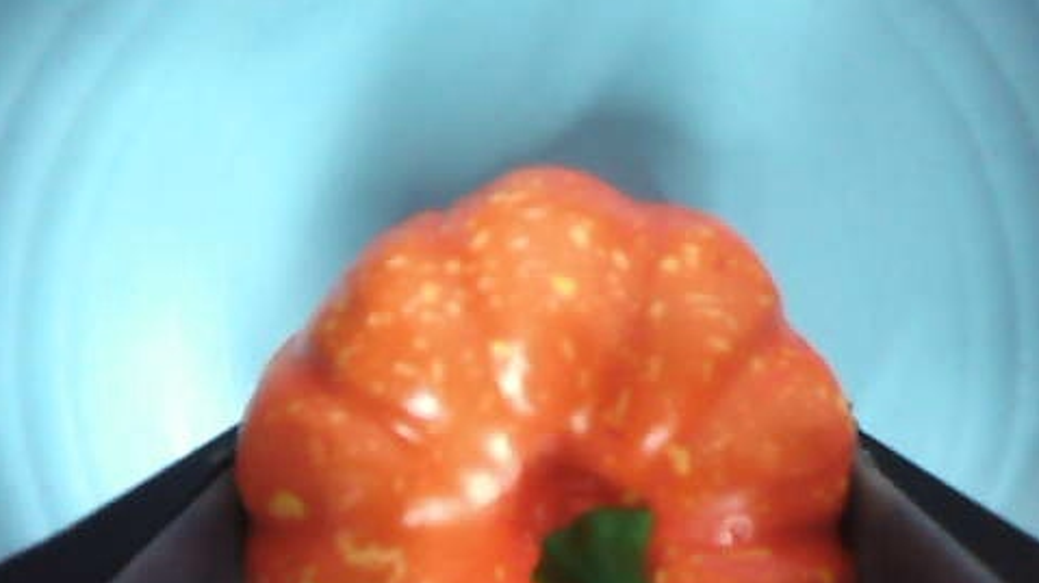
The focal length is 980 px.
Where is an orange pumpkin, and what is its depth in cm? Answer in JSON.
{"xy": [541, 393], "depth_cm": 10.1}
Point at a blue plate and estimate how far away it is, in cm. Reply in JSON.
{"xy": [272, 66], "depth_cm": 15.5}
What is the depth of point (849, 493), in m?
0.116
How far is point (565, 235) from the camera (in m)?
0.109
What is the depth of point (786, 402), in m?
0.107
